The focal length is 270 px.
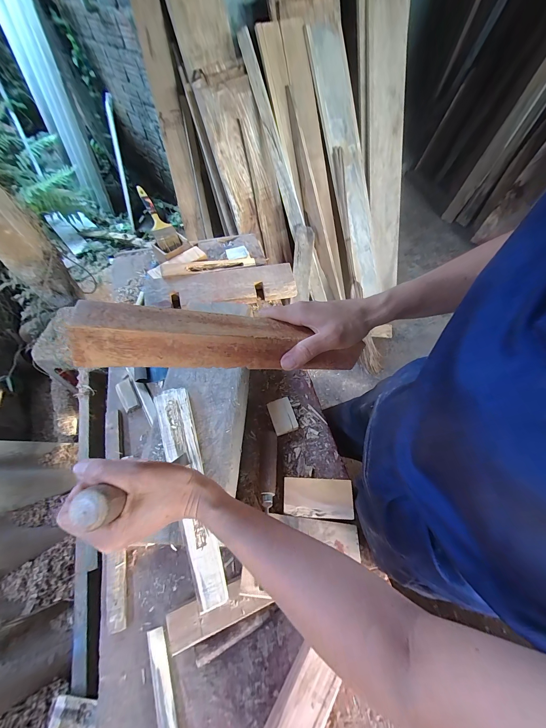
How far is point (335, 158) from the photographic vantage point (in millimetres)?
1136

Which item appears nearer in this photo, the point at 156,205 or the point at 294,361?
the point at 294,361

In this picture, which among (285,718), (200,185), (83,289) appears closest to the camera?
(285,718)

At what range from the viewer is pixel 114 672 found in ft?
1.384

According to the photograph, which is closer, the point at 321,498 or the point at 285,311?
the point at 285,311

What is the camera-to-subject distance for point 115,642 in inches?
17.29

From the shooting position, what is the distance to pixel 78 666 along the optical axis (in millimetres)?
483

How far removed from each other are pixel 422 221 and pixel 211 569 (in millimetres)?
2324

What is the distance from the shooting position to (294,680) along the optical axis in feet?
1.254

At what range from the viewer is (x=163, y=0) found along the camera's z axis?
867 mm

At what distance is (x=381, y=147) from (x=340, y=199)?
0.306 metres

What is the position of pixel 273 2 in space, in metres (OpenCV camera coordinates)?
(0.002, -1.271, 0.950)

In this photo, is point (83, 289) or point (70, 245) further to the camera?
point (70, 245)

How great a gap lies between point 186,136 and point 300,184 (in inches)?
19.62

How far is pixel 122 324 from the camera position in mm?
219

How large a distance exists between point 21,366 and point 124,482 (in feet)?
5.861

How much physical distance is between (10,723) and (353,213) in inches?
75.94

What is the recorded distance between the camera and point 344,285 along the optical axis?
51.29 inches

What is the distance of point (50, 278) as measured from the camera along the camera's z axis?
114.6 centimetres

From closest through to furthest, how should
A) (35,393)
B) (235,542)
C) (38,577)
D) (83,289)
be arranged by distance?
(235,542), (38,577), (83,289), (35,393)

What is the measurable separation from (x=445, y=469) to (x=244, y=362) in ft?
0.638

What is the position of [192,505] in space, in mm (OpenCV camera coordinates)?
(-75, 132, 253)

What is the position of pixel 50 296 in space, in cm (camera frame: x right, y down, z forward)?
(-99.2, -30.1, 120.4)
